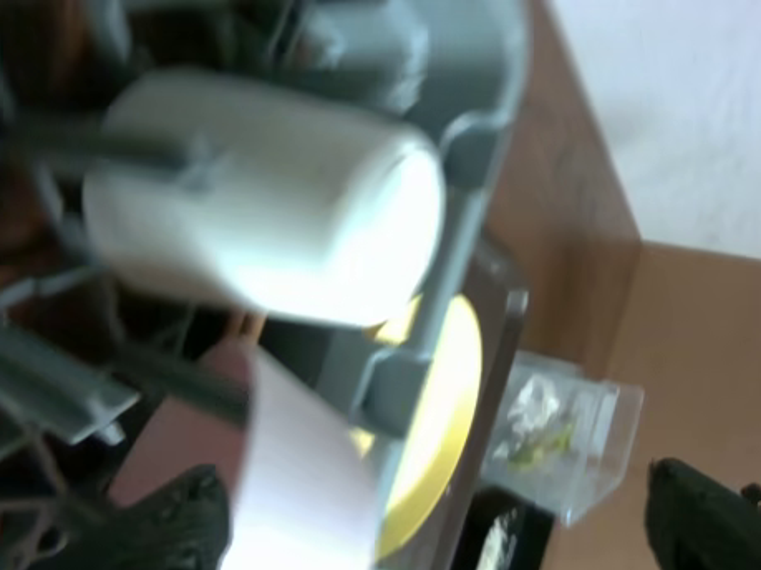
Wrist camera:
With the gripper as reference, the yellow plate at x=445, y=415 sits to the right.
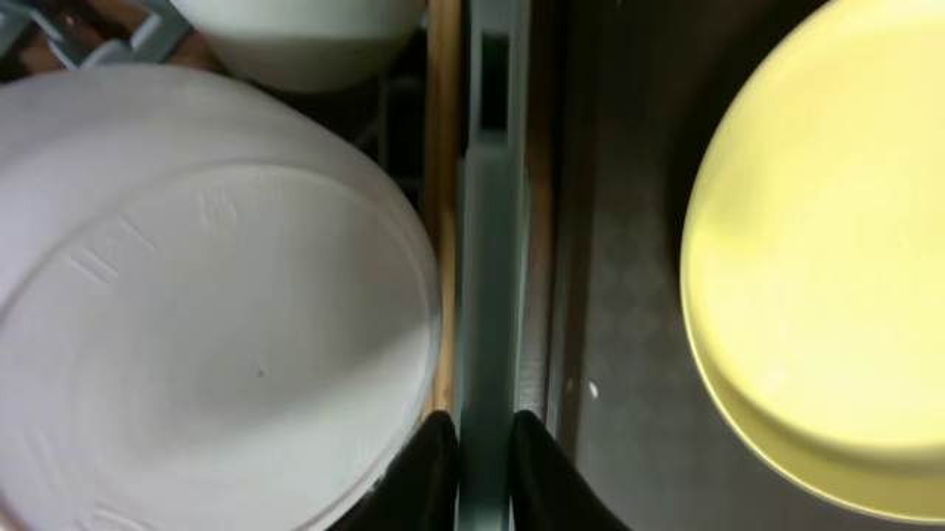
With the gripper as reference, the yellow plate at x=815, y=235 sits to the right.
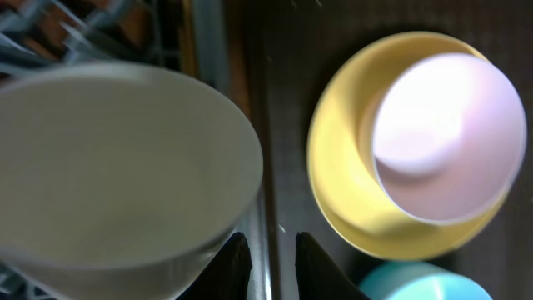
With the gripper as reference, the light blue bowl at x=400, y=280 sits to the right.
